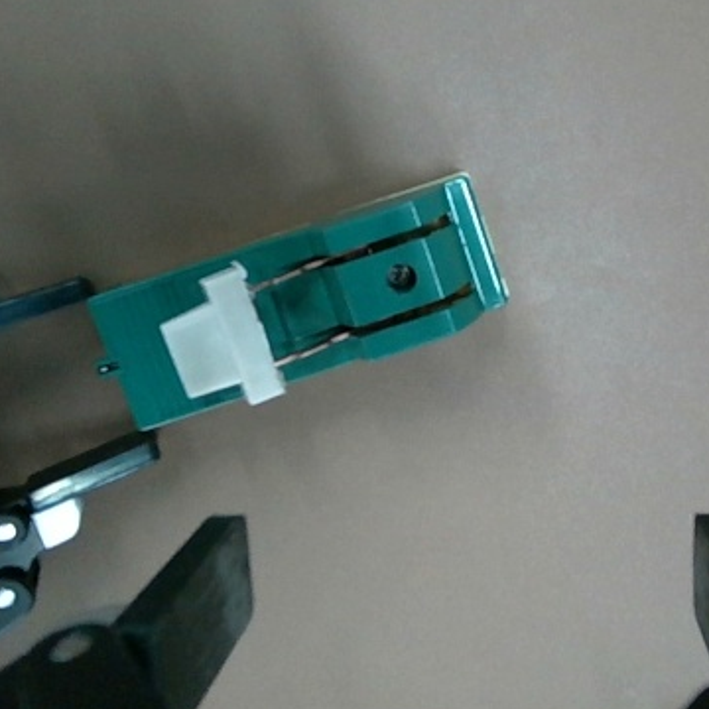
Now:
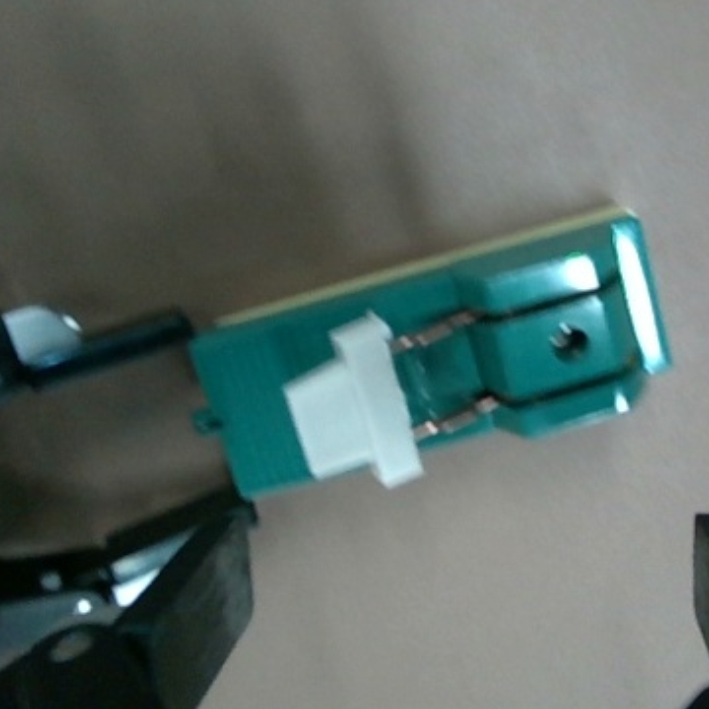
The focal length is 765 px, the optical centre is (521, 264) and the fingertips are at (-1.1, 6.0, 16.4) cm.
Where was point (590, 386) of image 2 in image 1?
[421, 314]
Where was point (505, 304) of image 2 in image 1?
[343, 248]
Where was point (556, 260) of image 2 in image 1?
[387, 210]
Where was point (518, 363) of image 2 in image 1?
[359, 297]
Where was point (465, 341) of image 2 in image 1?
[320, 284]
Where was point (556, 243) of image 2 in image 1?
[396, 200]
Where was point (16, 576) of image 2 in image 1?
out of view
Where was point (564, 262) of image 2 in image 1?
[394, 211]
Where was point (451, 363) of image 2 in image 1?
[310, 304]
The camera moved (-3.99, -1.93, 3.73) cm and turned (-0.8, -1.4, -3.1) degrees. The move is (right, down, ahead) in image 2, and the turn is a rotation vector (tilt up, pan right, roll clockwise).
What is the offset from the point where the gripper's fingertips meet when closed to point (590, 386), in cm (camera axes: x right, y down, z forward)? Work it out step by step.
In image 1: (421, 314)
Lens distortion: small
With the camera's turn undone = (421, 314) rotated by (0.8, 1.4, 3.1) degrees = (438, 298)
Shift in x = 438 - 590 = -152 px
Pixels from centre = 438 - 521 = -83 px
Depth = (focal length * move right - pixels from centre * move ahead) / shift = (765 * (-3.99) - (-83) * 3.73) / (-152) = (-3052.35 - (-309.59)) / (-152) = -2742.76 / (-152) = 18.0 cm
Right of the camera = (x - centre x) * depth / focal length = (590 - 521) * 18.0 / 765 = 1.6 cm
Down from the camera = (y - centre y) * depth / focal length = (386 - 264) * 18.0 / 765 = 2.9 cm
Offset = (right, down, depth) - fingertips = (1.6, 2.9, 18.0) - (-1.1, 6.0, 16.4) = (2.7, -3.1, 1.6) cm
Between the fingers? no
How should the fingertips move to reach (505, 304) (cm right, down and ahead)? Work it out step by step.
In image 1: (343, 248)
Lens distortion: small
With the camera's turn undone = (343, 248) rotated by (0.8, 1.4, 3.1) degrees = (364, 228)
Shift in x = 364 - 505 = -141 px
Pixels from centre = 364 - 521 = -157 px
Depth = (focal length * move right - pixels from centre * move ahead) / shift = (765 * (-3.99) - (-157) * 3.73) / (-141) = (-3052.35 - (-585.61)) / (-141) = -2466.74 / (-141) = 17.5 cm
Right of the camera = (x - centre x) * depth / focal length = (505 - 521) * 17.5 / 765 = -0.4 cm
Down from the camera = (y - centre y) * depth / focal length = (304 - 264) * 17.5 / 765 = 0.9 cm
Offset = (right, down, depth) - fingertips = (-0.4, 0.9, 17.5) - (-1.1, 6.0, 16.4) = (0.7, -5.1, 1.1) cm
Between the fingers? no
